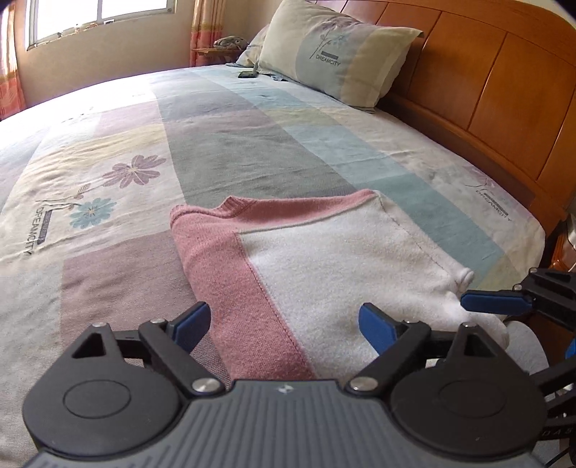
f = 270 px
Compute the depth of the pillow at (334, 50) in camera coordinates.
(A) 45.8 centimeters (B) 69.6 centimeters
B
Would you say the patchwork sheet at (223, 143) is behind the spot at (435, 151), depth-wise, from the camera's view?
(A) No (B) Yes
A
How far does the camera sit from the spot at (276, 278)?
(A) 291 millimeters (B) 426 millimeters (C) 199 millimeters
C
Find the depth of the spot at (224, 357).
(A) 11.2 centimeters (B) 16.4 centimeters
B
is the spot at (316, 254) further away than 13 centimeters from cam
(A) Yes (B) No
A
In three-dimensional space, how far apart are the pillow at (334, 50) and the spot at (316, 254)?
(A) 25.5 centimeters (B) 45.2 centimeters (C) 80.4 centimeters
C
